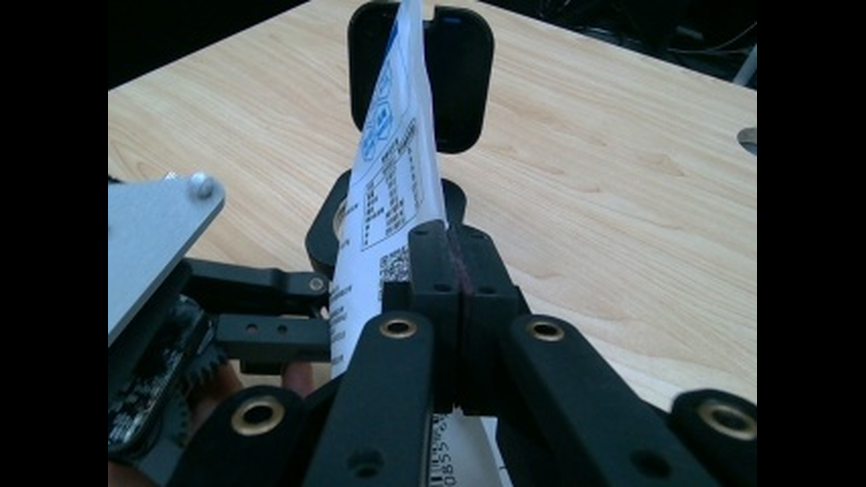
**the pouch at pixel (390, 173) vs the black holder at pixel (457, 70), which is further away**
The black holder

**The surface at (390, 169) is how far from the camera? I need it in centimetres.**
Roughly 15.6 cm

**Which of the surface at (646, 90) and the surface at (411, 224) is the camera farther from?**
The surface at (646, 90)

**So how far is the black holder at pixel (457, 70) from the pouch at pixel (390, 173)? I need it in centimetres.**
Roughly 9.4 cm

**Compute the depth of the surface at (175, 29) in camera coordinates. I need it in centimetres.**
Roughly 78.6 cm

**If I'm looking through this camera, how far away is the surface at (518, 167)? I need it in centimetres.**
Roughly 37.9 cm

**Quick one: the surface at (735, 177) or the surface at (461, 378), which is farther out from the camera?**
The surface at (735, 177)

